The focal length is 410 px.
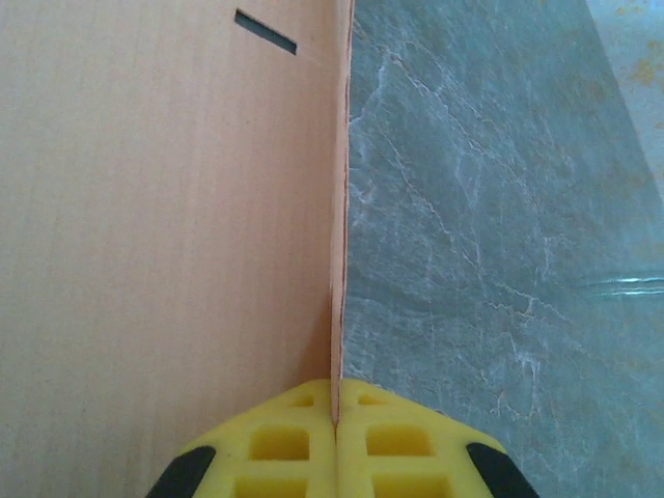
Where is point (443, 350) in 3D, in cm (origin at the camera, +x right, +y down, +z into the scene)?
(4.0, 3.9, 15.0)

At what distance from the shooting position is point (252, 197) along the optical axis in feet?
0.339

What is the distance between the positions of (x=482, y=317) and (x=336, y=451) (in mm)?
127

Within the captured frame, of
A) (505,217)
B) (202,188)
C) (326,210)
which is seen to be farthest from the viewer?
(505,217)

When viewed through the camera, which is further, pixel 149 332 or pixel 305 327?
pixel 305 327

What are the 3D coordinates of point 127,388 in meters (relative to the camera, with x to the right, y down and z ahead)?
(-0.040, 0.028, 0.077)

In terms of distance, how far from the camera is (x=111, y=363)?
0.251 feet

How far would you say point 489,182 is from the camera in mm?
193

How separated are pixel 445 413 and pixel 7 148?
14.6 centimetres

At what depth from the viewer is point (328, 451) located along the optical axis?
0.205 feet

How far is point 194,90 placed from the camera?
0.318 ft

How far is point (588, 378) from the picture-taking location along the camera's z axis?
24.9 centimetres

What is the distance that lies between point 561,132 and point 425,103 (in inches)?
6.46

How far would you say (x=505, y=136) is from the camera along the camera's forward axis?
0.700 ft

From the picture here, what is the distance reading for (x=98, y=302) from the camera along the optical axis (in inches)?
3.02

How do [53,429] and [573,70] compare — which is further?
[573,70]
